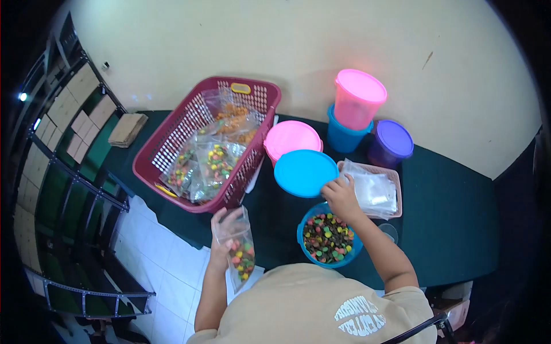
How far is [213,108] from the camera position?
0.82 m

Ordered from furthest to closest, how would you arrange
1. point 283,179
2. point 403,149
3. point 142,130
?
point 142,130, point 403,149, point 283,179

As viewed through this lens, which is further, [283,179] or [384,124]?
[384,124]

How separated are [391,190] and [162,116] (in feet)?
5.66

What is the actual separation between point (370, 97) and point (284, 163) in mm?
422

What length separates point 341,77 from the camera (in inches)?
21.86

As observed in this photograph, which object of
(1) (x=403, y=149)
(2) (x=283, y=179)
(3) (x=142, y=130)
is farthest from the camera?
(3) (x=142, y=130)

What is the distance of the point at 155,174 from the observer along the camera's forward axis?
0.62m

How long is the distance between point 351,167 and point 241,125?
52.1 cm

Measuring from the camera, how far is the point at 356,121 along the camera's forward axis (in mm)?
694

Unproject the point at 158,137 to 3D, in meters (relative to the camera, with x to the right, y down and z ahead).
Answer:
(-0.497, -0.153, 0.593)

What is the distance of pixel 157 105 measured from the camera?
1.16 meters

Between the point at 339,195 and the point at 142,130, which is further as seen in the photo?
the point at 142,130

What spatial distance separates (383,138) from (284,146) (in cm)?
44.6

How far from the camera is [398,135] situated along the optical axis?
2.228 feet

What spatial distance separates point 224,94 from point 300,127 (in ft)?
1.32

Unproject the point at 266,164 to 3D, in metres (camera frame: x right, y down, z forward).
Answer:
(-0.056, -0.050, 0.834)

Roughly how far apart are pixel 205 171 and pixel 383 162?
78.9 centimetres

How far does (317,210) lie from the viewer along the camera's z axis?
0.64 meters

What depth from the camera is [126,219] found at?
1590 millimetres

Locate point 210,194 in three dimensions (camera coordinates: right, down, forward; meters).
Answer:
(-0.231, 0.065, 0.560)

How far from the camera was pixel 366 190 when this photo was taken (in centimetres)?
69.9
